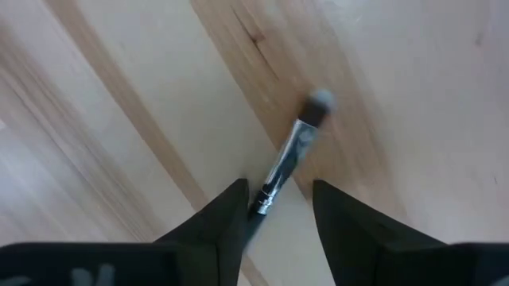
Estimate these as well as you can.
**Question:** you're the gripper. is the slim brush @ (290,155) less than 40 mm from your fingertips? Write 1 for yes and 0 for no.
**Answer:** 1

